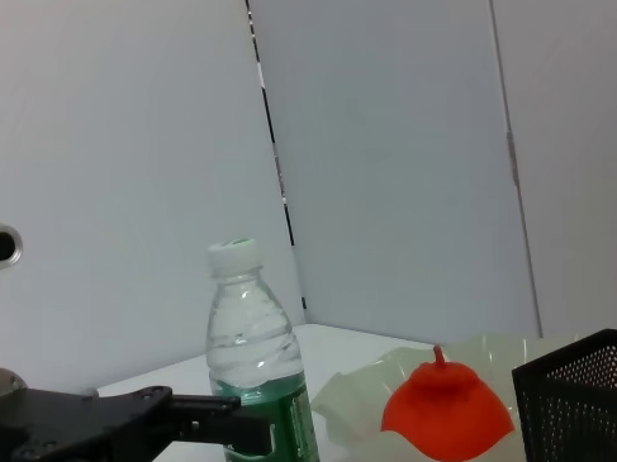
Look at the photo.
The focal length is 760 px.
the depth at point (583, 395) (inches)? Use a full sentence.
Point (583, 395) sits 12.8 in from the camera.

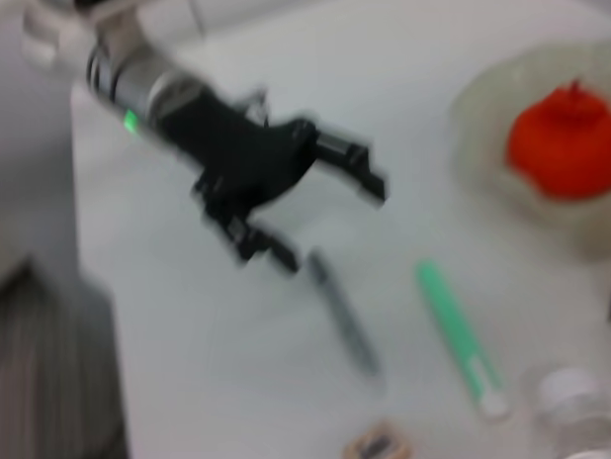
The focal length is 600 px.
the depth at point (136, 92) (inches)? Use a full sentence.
Point (136, 92) sits 16.1 in from the camera.

